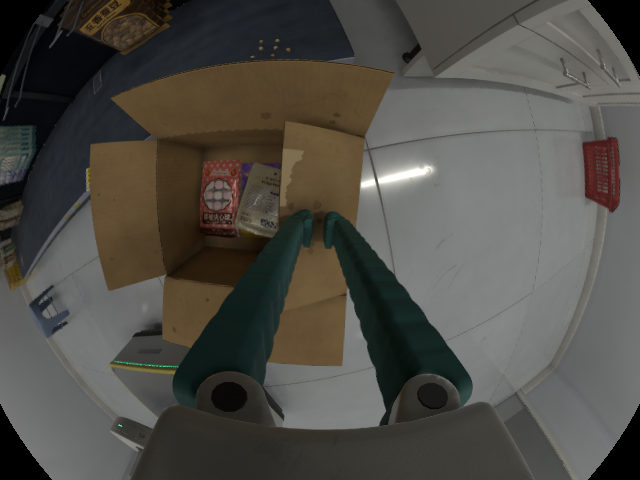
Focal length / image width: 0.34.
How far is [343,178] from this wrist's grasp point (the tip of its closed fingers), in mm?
93

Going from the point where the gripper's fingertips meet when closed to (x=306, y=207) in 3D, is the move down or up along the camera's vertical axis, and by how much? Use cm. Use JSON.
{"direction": "up", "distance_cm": 3.0}

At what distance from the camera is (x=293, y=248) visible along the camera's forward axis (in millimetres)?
179

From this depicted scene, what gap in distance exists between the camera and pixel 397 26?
0.412 m

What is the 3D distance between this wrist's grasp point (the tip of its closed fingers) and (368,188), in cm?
32.5

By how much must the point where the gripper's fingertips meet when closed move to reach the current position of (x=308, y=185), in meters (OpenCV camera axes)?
(-0.014, -0.061, -0.002)

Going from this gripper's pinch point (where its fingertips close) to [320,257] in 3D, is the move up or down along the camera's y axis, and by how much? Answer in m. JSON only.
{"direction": "down", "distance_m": 0.045}

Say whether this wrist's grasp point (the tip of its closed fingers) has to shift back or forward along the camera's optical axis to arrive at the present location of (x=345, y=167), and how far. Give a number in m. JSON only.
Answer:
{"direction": "forward", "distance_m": 0.024}

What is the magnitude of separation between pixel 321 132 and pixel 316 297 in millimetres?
270

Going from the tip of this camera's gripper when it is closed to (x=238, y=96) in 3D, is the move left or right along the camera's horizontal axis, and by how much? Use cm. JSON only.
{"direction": "left", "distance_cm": 10.7}

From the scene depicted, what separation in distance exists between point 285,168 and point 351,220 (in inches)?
5.83

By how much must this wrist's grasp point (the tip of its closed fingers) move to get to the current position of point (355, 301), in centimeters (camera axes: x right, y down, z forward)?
(2.6, 5.7, -16.5)

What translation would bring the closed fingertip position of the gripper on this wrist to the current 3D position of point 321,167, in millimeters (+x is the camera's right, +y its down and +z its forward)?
(5, -89, 0)

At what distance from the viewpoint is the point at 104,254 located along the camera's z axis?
0.269 m

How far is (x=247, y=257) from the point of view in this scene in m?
0.549

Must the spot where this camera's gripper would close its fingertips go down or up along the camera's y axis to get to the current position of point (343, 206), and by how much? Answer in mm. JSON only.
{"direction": "up", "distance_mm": 38}

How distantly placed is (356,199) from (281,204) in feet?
0.446

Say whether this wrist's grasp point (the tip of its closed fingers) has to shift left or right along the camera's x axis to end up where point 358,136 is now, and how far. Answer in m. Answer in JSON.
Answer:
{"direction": "right", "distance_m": 0.068}

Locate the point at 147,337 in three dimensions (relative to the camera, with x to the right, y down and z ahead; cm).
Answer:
(-66.9, 37.8, 59.2)

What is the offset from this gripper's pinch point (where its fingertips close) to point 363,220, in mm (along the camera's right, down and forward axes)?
(124, -38, 294)
